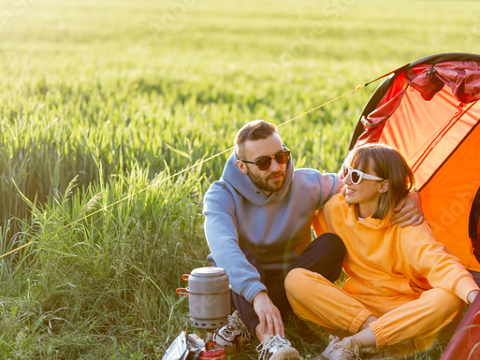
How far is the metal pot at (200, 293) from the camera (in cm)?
381.1
